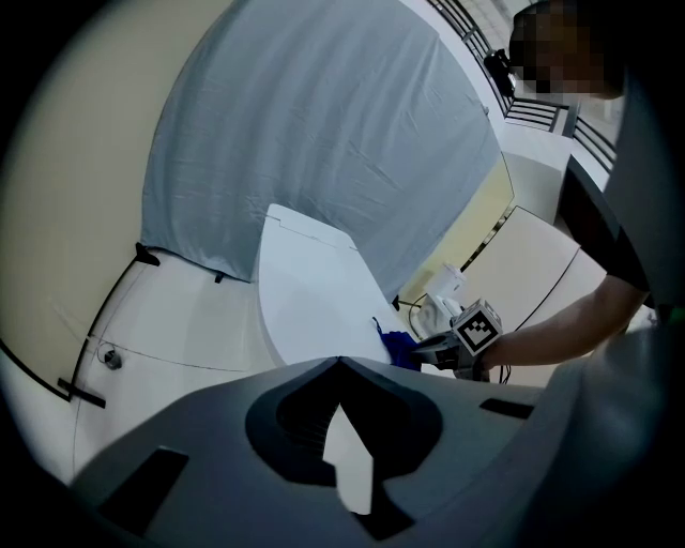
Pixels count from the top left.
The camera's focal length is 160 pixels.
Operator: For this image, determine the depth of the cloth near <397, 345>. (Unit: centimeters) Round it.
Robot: 33 cm from the camera.
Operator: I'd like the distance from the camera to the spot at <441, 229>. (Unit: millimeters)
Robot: I'd say 1207 mm.
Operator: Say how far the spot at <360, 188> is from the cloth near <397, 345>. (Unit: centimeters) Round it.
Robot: 74 cm or so.
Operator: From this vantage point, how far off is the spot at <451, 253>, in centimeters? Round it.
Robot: 158 cm or so.
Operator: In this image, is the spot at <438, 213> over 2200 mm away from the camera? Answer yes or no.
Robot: No
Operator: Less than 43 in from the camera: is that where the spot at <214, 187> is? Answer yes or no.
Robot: Yes
